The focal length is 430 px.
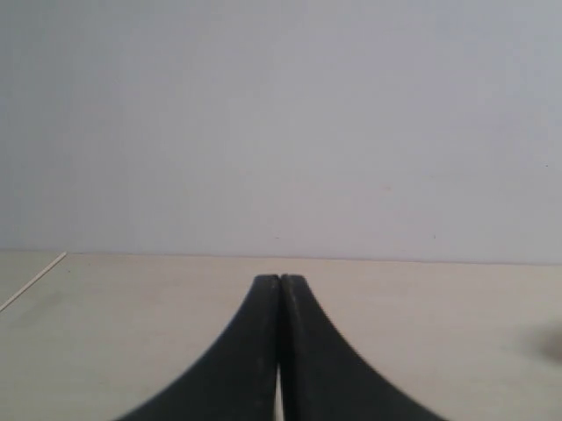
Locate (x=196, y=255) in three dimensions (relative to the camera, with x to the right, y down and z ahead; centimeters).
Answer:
(-13.7, 10.7, 71.2)

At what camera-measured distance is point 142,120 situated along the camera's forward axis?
2.074 ft

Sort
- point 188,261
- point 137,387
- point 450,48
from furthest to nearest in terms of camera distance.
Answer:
1. point 188,261
2. point 450,48
3. point 137,387

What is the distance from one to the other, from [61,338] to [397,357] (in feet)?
1.25

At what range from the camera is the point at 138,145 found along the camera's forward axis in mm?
647

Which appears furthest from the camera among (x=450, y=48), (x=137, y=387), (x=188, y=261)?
(x=188, y=261)

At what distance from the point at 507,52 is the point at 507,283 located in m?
0.32

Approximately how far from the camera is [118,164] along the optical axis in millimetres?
660

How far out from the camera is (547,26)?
0.55m

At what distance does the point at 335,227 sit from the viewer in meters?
0.68

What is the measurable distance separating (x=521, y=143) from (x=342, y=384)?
25.34 inches

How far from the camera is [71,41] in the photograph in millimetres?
596

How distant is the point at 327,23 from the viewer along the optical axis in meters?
0.57

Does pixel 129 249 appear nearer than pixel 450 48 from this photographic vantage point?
No

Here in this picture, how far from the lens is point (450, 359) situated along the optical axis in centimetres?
47.0

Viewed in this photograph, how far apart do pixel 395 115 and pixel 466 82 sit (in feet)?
0.33

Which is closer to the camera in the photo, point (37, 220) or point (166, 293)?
point (166, 293)

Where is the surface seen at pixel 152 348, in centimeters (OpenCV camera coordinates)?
(-14.2, 17.6, 48.5)

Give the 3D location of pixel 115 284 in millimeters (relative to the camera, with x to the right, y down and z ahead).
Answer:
(-234, 134, 621)

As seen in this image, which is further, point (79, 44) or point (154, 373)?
point (79, 44)

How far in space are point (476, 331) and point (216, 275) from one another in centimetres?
35.4

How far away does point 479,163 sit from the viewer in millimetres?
627

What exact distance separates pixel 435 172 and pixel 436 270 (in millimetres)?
152
